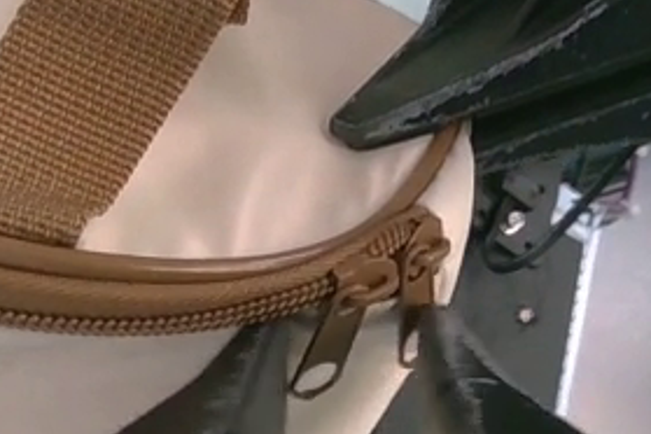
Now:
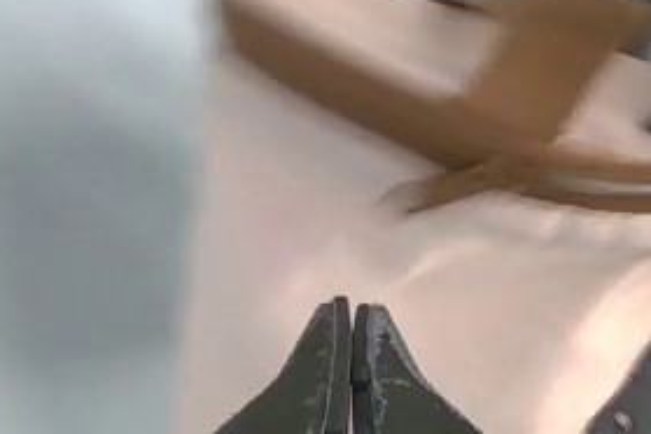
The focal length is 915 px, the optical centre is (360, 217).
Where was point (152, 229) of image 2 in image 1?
out of view
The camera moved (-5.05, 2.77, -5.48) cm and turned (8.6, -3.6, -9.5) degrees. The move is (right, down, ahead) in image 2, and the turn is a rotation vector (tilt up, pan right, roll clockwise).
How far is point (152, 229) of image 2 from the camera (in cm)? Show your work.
Match in image 1: out of view, so can't triangulate
Depth by eye ≈ 41.8 cm
